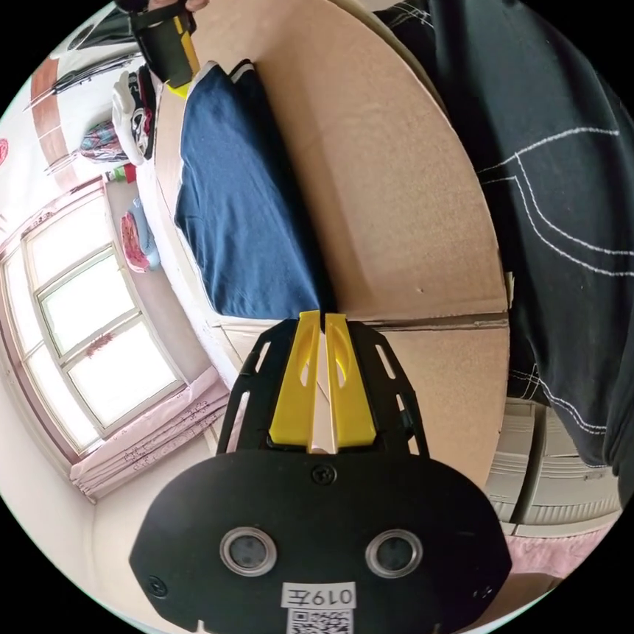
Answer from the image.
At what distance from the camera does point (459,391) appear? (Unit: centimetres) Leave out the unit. 19.5
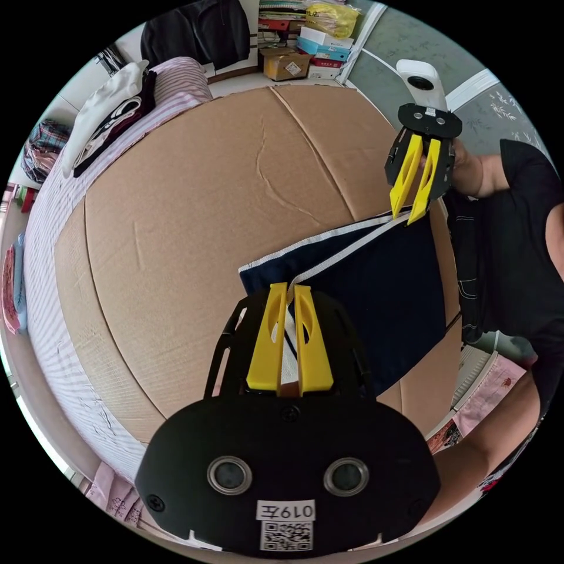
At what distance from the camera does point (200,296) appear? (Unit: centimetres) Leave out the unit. 26.4
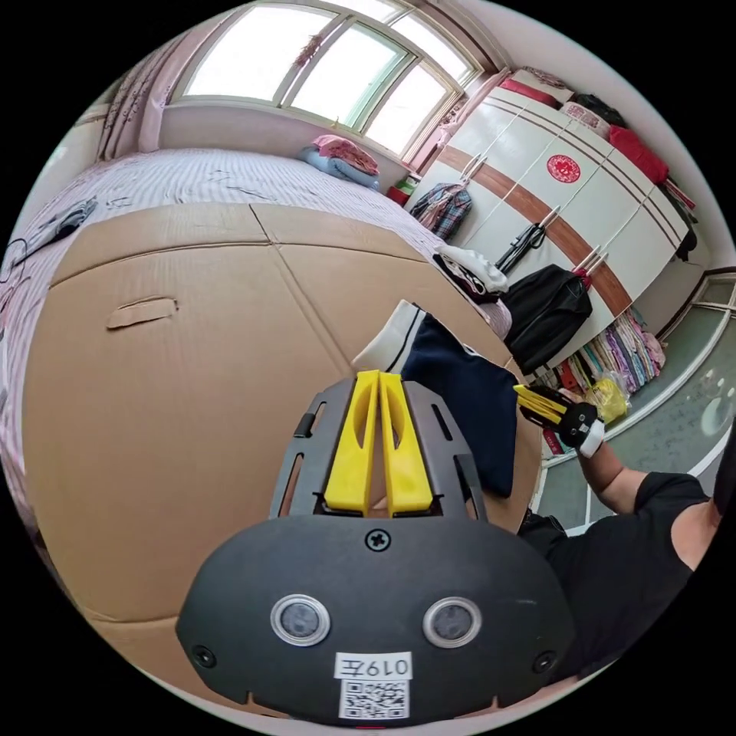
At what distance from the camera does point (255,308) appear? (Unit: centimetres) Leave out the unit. 32.7
